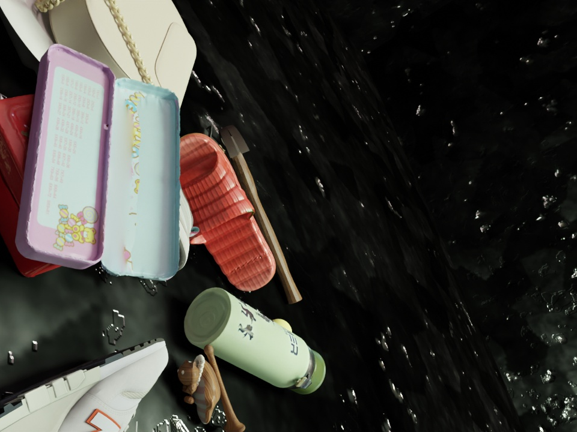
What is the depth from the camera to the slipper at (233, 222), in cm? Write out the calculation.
Edge pixels: (186, 134), (250, 291)
Physical span parallel to the image plane ≈ 23.8 cm
Apparent span = √((250 - 186)² + (291 - 134)²) = 170 px
Focal length ≈ 550 px
Depth = focal length × physical span / apparent span = 550 × 23.8 / 170 = 77.0 cm
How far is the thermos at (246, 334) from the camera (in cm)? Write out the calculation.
Edge pixels: (188, 307), (324, 378)
Physical span parallel to the image plane ≈ 20.4 cm
Apparent span = √((324 - 188)² + (378 - 307)²) = 153 px
Depth = focal length × physical span / apparent span = 550 × 20.4 / 153 = 73.3 cm
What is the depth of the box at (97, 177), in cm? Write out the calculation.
Edge pixels: (79, 52), (79, 269)
Physical span parallel to the image plane ≈ 20.4 cm
Apparent span = 269 - 52 = 217 px
Depth = focal length × physical span / apparent span = 550 × 20.4 / 217 = 51.7 cm
